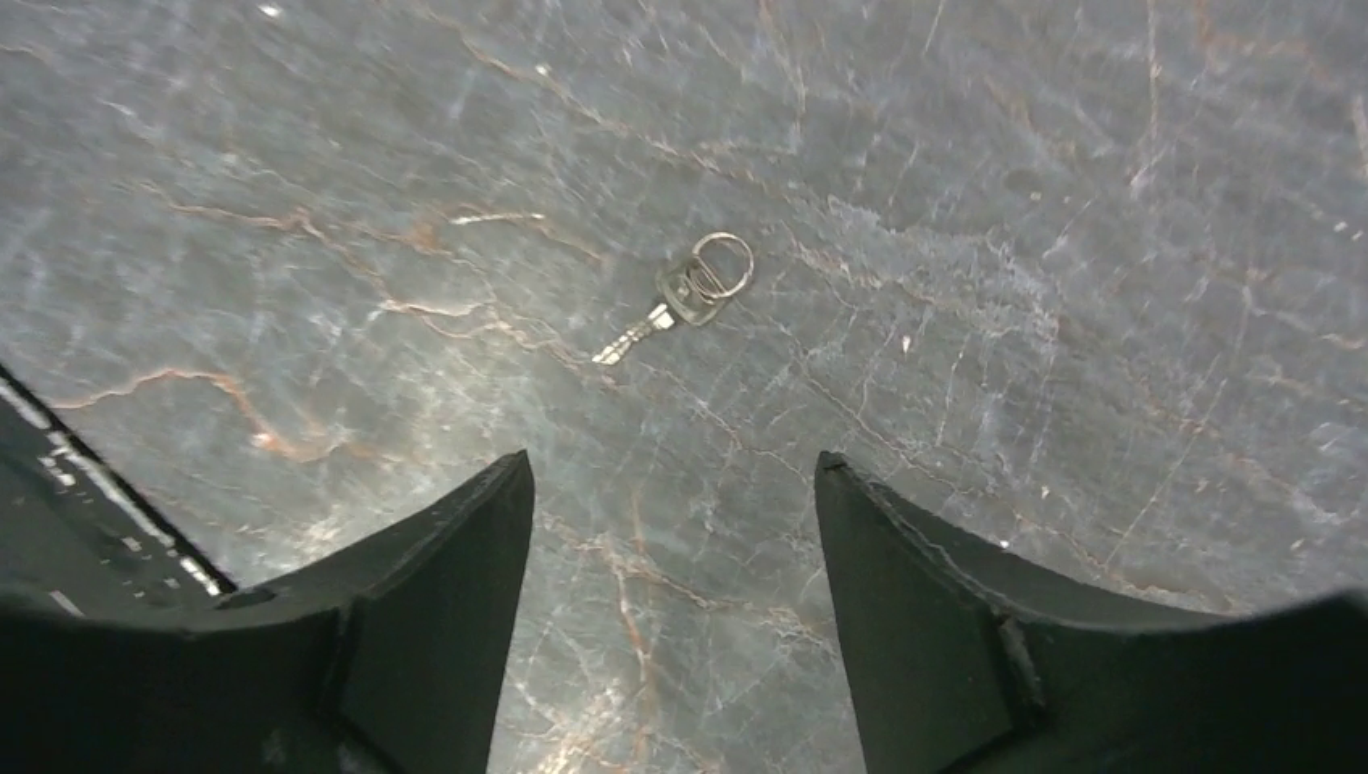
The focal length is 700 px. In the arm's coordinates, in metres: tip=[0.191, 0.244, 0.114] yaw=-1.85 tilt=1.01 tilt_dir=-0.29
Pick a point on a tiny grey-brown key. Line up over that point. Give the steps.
Tiny grey-brown key: at (691, 299)
Going straight down, the gripper lands at: (672, 469)
Offset right in the image ≈ 0.007 m
Offset up in the image ≈ 0.061 m
Image right, in the arm's axes = (cos(yaw), sin(yaw)) = (cos(-1.85), sin(-1.85)) = (-0.276, -0.961)
Image up, in the arm's axes = (-sin(yaw), cos(yaw)) = (0.961, -0.276)
Move = offset right * image right + offset up * image up = 0.007 * (-0.276, -0.961) + 0.061 * (0.961, -0.276) = (0.057, -0.024) m
Target = tip + move = (0.191, 0.244) + (0.057, -0.024) = (0.248, 0.220) m
Distance to move = sqrt(0.057^2 + (-0.024)^2) = 0.062 m
Already lined up (within 0.02 m)? 0.062 >= 0.02, so no
